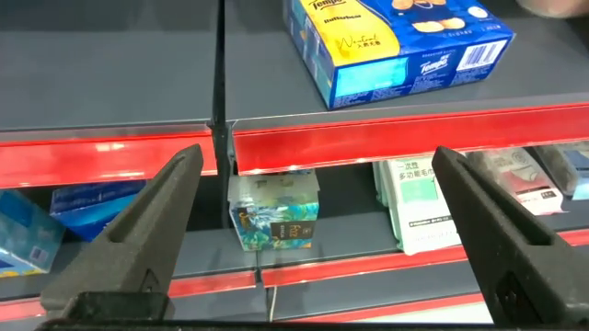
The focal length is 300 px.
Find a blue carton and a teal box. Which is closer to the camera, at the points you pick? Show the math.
Blue carton: at (385, 49), depth ≈ 21.6 cm
Teal box: at (272, 199), depth ≈ 43.9 cm
Comparison: 21.6 < 43.9
Closer to the camera: blue carton
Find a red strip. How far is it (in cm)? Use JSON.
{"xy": [334, 143], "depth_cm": 25.4}
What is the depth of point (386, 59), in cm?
21.7
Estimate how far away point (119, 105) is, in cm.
24.7
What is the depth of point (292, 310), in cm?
90.3
